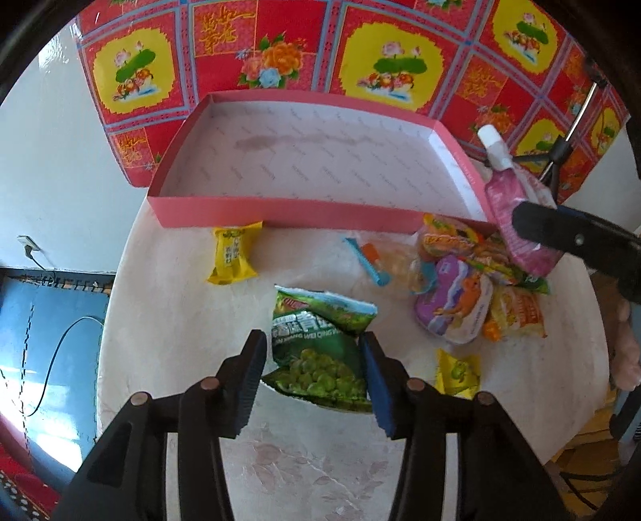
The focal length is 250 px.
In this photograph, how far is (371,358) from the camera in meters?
0.10

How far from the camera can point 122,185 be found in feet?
0.99

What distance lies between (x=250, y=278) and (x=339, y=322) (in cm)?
6.1

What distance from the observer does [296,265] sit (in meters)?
0.15

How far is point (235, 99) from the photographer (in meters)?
0.21

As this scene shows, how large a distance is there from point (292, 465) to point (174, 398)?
0.247ft

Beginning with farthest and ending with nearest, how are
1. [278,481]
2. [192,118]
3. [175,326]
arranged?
1. [192,118]
2. [175,326]
3. [278,481]

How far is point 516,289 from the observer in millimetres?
150

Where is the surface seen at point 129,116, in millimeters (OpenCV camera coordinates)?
(-229, -198, 198)

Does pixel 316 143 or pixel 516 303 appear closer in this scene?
pixel 516 303

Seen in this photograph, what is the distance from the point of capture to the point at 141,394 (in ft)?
0.21

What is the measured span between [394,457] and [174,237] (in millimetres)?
199

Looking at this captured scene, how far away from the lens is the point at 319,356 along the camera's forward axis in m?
0.11

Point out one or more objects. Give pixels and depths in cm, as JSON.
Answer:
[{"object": "shallow pink cardboard box", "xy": [281, 211], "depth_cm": 14.1}, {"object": "pale marbled round table", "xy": [321, 473], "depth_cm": 10.0}]

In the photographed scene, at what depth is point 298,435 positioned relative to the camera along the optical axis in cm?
10.9

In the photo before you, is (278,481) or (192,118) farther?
(192,118)

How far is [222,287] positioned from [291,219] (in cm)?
5.9

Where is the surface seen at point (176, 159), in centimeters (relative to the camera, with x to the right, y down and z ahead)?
(-11.1, -9.4, 16.5)
